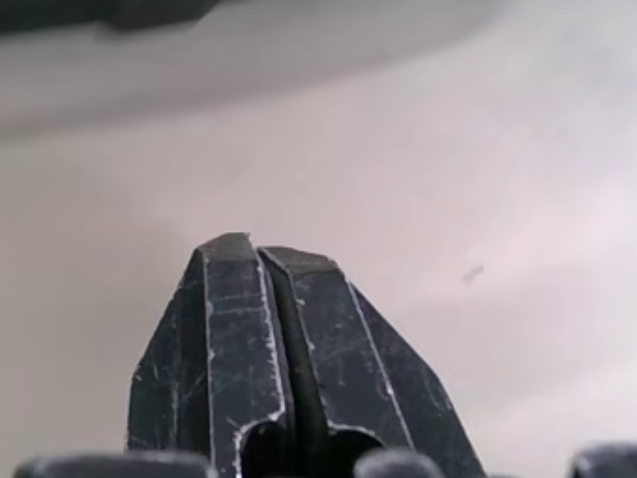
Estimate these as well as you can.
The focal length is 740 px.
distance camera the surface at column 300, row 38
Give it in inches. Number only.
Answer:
5
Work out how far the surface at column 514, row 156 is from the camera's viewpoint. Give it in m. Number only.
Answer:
0.15
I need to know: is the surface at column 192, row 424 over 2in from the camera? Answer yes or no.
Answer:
Yes.
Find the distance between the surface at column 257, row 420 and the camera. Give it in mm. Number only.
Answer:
62
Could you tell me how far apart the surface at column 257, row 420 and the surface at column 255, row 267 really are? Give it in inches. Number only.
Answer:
1
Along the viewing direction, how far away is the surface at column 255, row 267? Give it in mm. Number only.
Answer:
81
